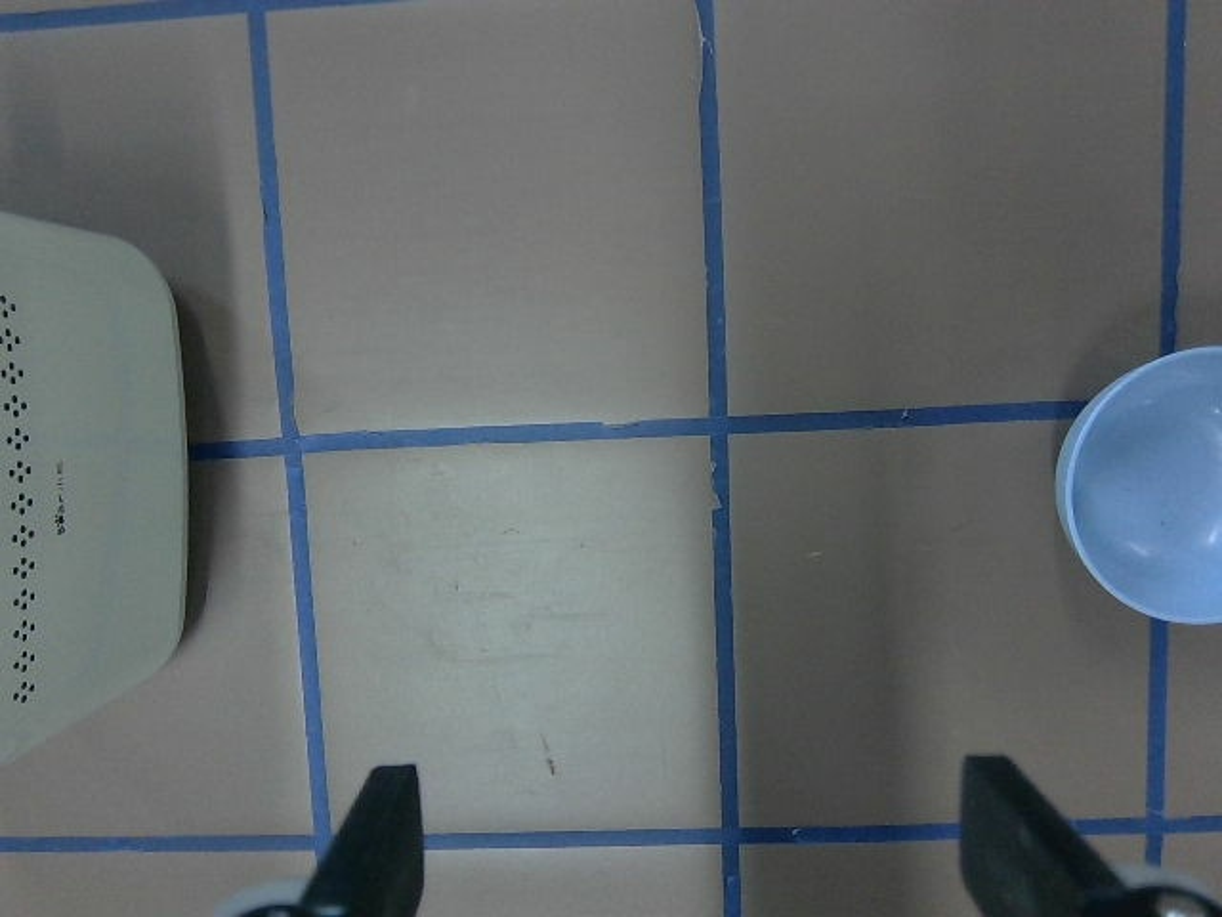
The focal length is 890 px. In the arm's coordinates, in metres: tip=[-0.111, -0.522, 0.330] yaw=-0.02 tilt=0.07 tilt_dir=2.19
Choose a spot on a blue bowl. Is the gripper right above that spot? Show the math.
Blue bowl: pixel (1138, 469)
Where the gripper would land: (667, 529)
Gap right in the image: about 0.251 m
Gap up in the image: about 0.029 m
Image right, in the arm's axes = (cos(yaw), sin(yaw)) = (cos(-0.02), sin(-0.02)) = (1.000, -0.020)
Image up, in the arm's axes = (-sin(yaw), cos(yaw)) = (0.020, 1.000)
Move = gap right * image right + gap up * image up = 0.251 * (1.000, -0.020) + 0.029 * (0.020, 1.000) = (0.252, 0.024) m
Target = tip + move = (-0.111, -0.522) + (0.252, 0.024) = (0.141, -0.498) m
Distance to move = sqrt(0.252^2 + 0.024^2) = 0.253 m
Lined up (within 0.02 m)? 0.253 >= 0.02, so no
